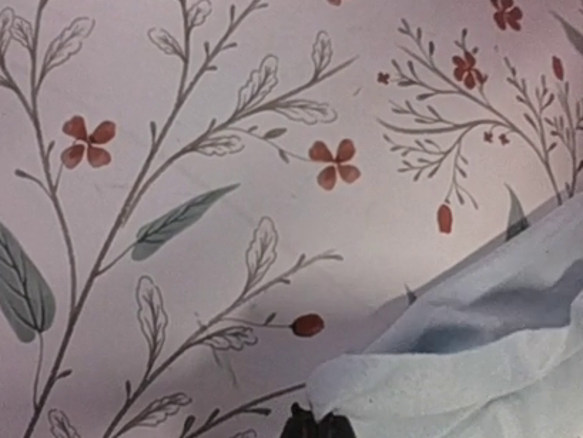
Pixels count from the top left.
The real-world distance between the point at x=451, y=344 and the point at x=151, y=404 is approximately 7.7 centimeters.
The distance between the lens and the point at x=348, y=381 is 10.9 centimeters.
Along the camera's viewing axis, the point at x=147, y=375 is 10.5 centimeters out.
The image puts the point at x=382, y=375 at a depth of 11.1 centimeters.
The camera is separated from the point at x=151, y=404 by 10.5 centimeters.
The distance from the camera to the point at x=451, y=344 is 12.2 centimeters.
